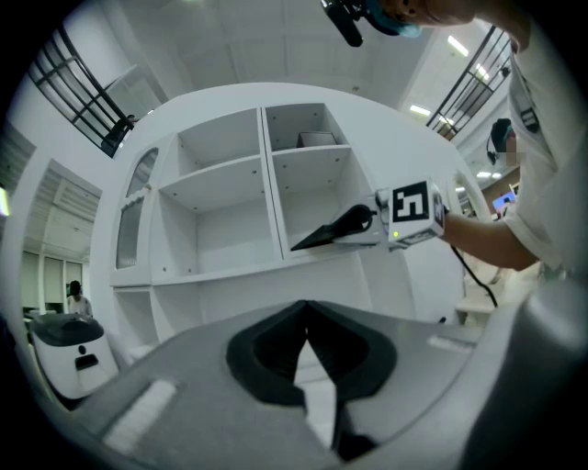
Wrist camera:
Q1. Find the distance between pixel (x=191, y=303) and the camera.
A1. 41.7 centimetres.

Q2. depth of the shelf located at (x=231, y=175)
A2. 41.6 centimetres.

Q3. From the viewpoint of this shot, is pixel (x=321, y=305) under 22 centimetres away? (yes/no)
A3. Yes.

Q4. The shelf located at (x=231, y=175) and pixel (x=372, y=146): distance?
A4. 85.6 centimetres.

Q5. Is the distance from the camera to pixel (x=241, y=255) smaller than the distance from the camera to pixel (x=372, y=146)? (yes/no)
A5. Yes.

